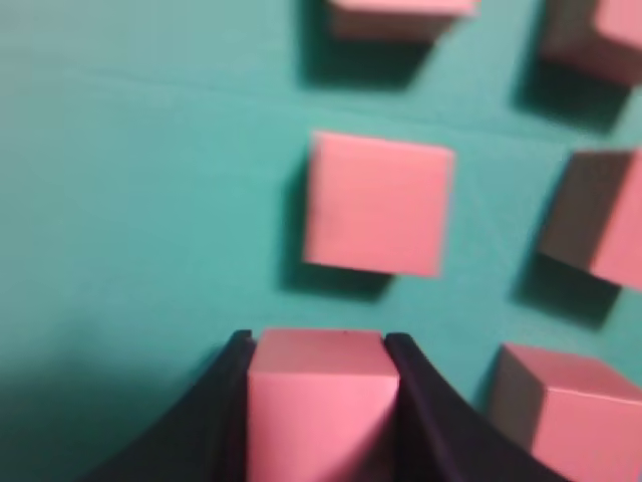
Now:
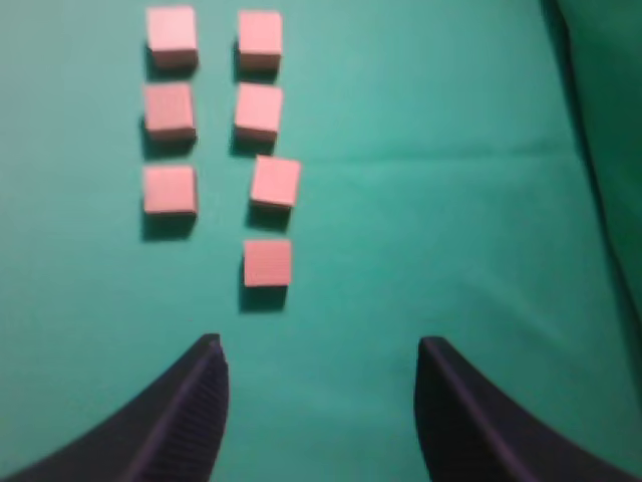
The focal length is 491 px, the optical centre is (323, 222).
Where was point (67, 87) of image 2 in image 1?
out of view
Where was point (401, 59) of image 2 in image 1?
out of view
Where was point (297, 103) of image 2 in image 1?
out of view
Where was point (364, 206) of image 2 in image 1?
out of view
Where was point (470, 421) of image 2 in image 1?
on the gripper
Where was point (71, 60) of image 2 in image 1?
out of view
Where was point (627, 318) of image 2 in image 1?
out of view
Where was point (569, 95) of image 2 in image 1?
out of view
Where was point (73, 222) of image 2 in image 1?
[195, 247]
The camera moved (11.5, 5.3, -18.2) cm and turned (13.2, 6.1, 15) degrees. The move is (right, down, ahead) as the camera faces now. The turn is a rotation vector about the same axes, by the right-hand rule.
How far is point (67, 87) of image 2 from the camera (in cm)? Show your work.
Match in image 1: out of view, so can't triangulate
Depth by eye ≈ 33.3 cm
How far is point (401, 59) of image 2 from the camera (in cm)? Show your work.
Match in image 1: out of view, so can't triangulate
Depth by eye ≈ 37.5 cm
